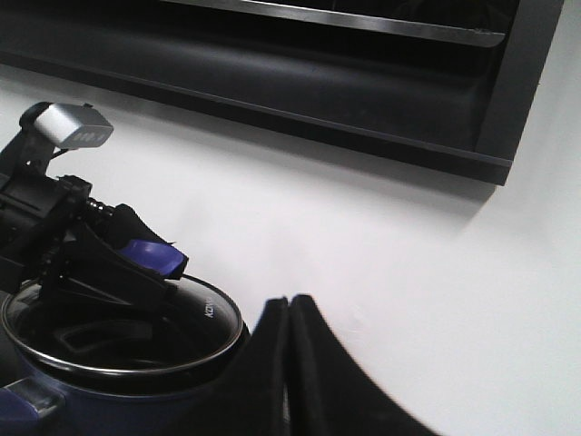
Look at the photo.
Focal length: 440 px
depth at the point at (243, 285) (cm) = 60.4
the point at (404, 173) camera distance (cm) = 51.2
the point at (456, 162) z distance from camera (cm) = 43.3
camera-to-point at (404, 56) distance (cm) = 47.9
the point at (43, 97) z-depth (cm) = 70.2
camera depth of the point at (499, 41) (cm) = 40.1
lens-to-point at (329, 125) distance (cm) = 47.0
